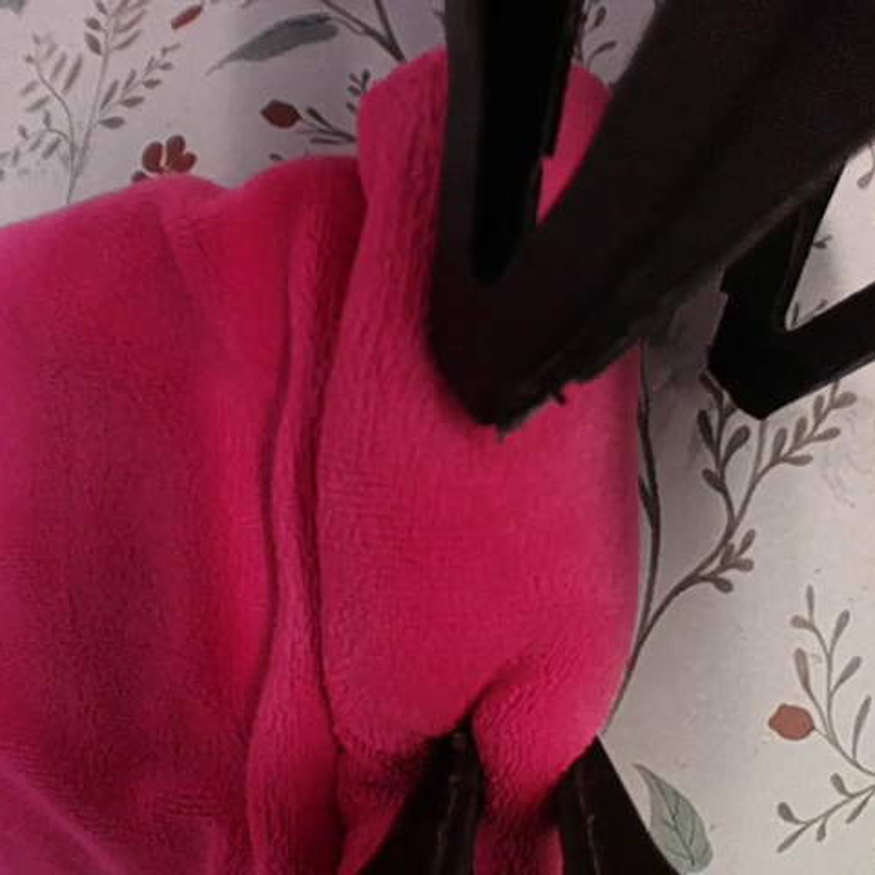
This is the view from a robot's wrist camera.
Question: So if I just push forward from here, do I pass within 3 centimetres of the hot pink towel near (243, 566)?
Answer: no

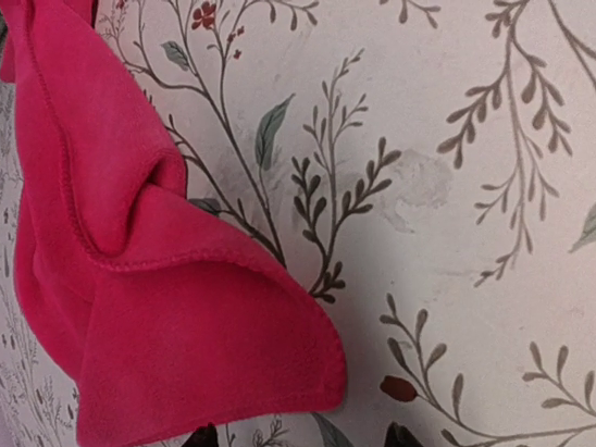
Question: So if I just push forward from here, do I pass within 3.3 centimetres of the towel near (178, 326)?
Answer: no

